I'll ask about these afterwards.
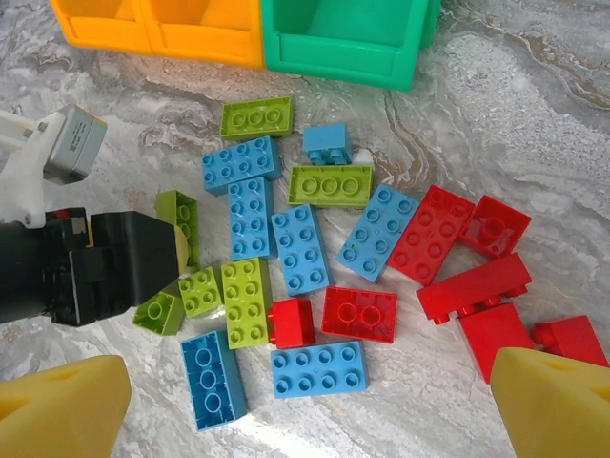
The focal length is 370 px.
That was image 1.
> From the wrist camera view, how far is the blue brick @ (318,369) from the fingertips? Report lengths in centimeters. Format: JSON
{"value_cm": 16.7}
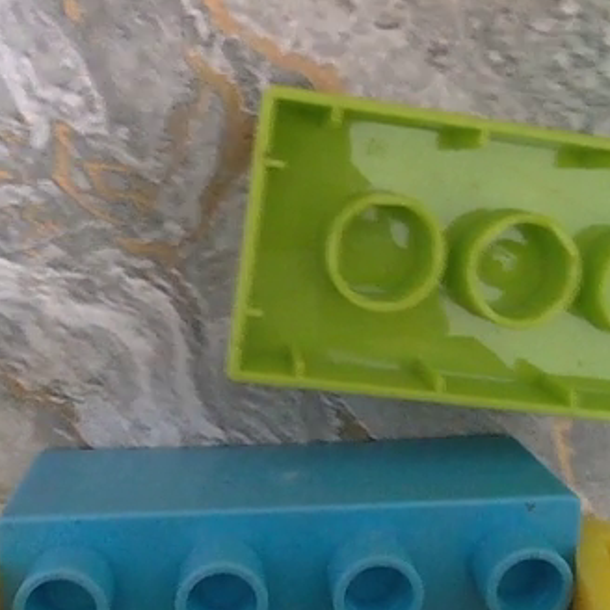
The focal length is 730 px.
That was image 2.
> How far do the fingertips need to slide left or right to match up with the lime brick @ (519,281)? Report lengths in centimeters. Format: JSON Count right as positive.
{"right_cm": 2.9}
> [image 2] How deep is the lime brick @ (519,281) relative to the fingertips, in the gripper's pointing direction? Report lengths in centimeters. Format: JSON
{"value_cm": 1.3}
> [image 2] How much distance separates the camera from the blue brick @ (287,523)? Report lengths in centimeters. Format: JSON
{"value_cm": 7.8}
